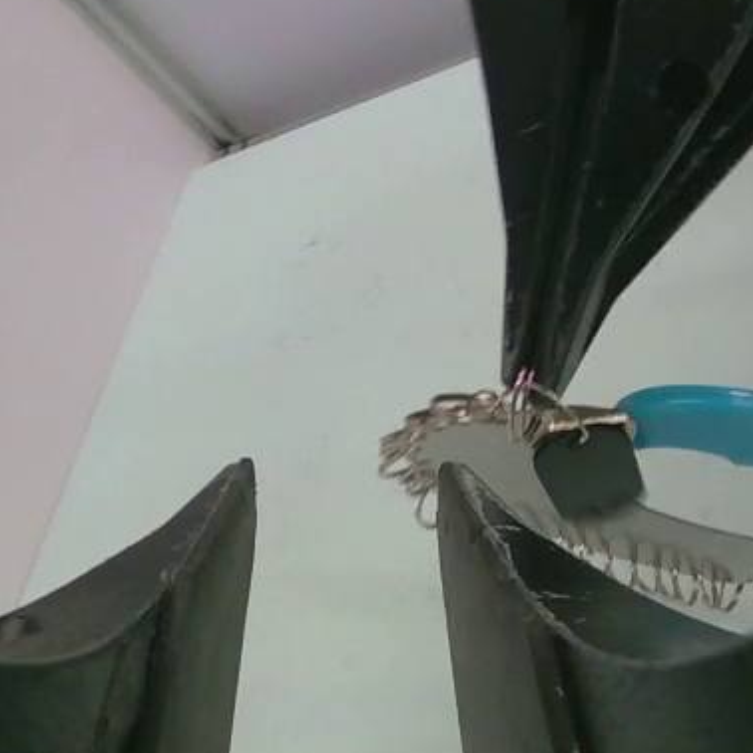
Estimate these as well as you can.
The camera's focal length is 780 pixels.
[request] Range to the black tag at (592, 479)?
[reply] Approximately 18.6 centimeters
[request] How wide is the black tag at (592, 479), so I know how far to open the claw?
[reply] Approximately 2.3 centimeters
